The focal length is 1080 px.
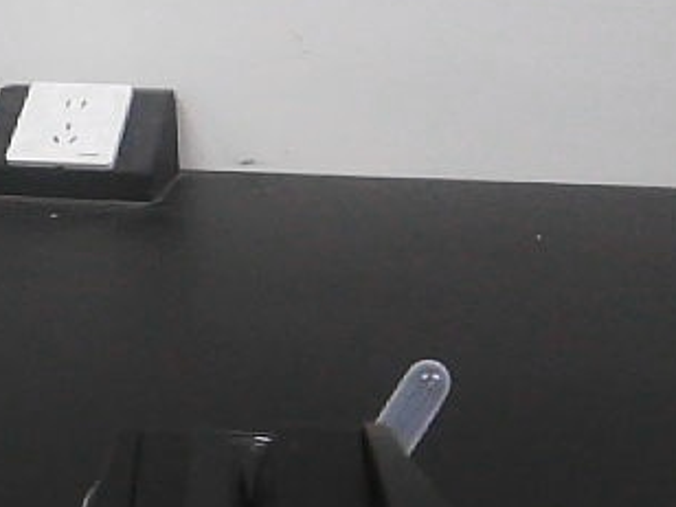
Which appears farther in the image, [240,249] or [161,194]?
[161,194]

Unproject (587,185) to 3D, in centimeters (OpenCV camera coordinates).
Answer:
(18.7, -5.2, 83.4)

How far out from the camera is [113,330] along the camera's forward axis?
579 millimetres

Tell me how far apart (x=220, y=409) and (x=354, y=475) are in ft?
1.315

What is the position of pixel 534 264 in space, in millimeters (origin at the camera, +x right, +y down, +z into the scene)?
(120, 7, 680)

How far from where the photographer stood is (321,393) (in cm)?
52.0

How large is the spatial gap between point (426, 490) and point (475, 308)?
0.514 meters

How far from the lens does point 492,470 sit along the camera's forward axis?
461 millimetres

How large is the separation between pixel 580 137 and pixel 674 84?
0.246 feet

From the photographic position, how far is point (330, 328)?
588 millimetres

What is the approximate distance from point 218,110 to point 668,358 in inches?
16.54

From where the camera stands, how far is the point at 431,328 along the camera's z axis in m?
0.590

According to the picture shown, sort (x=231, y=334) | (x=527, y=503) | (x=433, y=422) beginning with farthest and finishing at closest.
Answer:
(x=231, y=334)
(x=433, y=422)
(x=527, y=503)

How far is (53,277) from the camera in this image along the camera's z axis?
2.128ft

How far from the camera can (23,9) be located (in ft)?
2.730

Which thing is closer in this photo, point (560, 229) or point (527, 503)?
point (527, 503)

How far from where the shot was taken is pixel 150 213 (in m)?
0.763

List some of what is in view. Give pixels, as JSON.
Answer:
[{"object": "clear tube", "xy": [420, 396]}]
